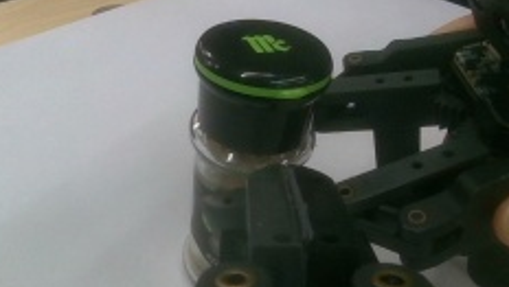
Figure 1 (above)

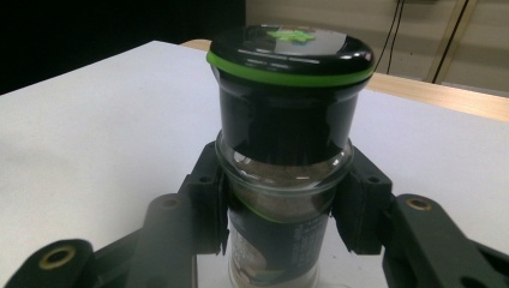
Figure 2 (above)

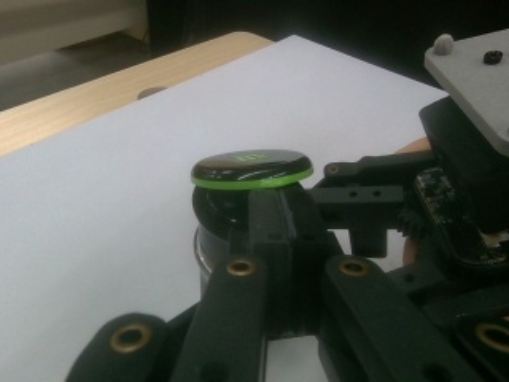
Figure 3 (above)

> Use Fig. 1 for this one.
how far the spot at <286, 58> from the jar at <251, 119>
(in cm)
Approximately 2.1 centimetres.
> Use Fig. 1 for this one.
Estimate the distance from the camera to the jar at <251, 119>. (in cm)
Somewhere near 13.8 centimetres.
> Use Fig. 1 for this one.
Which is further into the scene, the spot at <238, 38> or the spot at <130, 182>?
I think the spot at <130, 182>.
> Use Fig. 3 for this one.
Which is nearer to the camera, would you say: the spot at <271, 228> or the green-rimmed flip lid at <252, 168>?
the spot at <271, 228>
